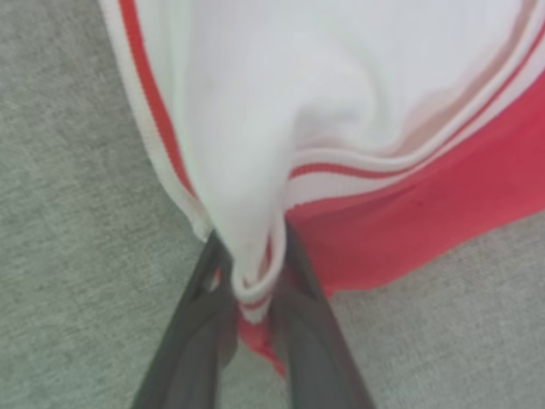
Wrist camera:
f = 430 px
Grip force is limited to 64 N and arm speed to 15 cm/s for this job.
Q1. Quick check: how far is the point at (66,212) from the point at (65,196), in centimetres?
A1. 0.4 cm

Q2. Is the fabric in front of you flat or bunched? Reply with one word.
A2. Bunched

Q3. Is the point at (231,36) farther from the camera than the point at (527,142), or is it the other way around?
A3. the point at (527,142)

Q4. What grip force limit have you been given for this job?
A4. The grip force limit is 64 N.

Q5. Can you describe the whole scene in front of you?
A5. A white and red piece of fabric, edged with white and red striped trim, lies on a plain grey textured surface. Your two dark gripper fingers reach in from the bottom and have its gathered end between them. The fingers and the nearest part of the fabric look blurry.

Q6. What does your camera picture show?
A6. A red and white piece of fabric with striped trim is pinched between two dark gripper fingers above a grey surface.

